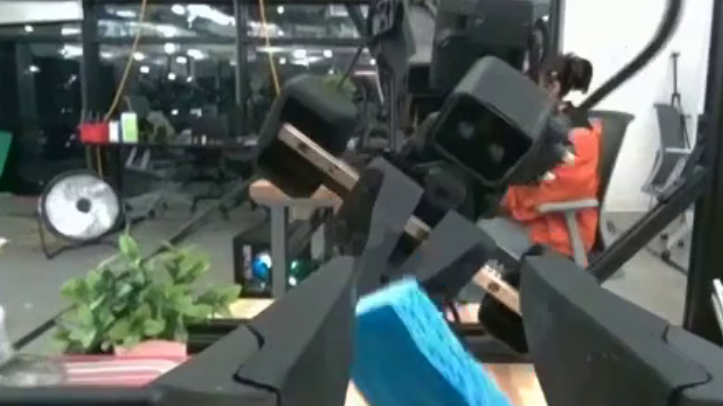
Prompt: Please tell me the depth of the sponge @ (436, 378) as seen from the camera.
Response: 14.7 cm

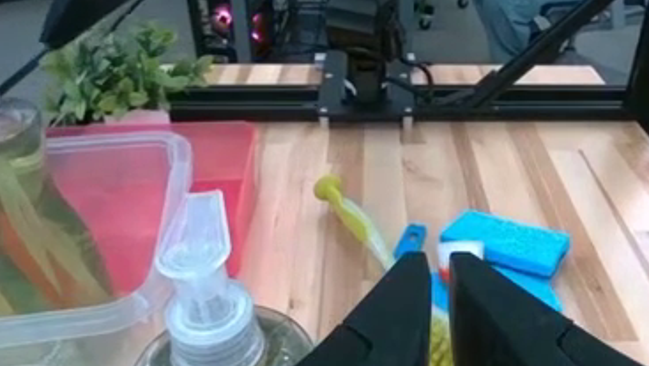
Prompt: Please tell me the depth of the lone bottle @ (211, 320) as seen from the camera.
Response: 16.7 cm

